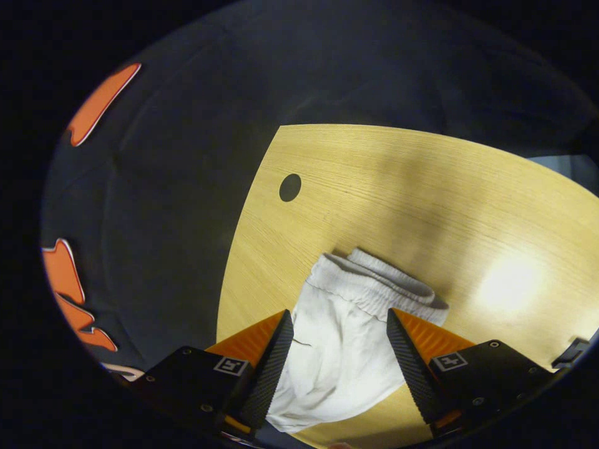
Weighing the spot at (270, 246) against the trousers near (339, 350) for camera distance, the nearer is the trousers near (339, 350).
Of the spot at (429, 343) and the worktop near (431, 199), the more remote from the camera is the worktop near (431, 199).
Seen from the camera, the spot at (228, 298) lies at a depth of 44.4cm.
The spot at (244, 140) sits 40.0cm from the camera.
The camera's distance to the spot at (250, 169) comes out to 44.1cm.
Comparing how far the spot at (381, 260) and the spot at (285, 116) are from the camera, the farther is the spot at (285, 116).
